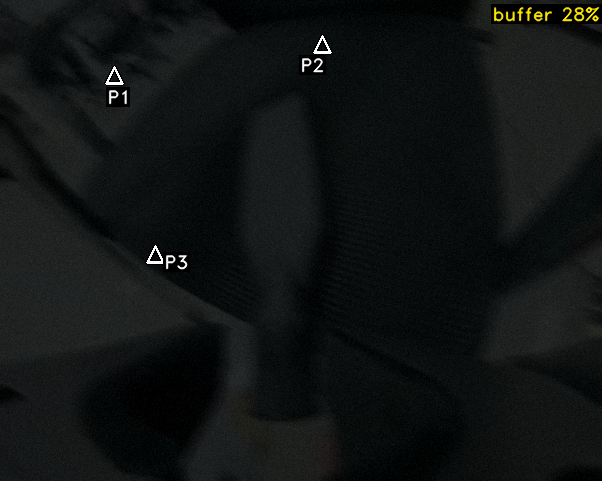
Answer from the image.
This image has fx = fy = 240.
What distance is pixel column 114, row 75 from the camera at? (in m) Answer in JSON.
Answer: {"value_m": 1.595}
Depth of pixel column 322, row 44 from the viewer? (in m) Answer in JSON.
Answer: {"value_m": 0.269}
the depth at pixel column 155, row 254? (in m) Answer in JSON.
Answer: {"value_m": 0.189}
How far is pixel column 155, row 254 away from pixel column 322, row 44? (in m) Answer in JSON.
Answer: {"value_m": 0.328}
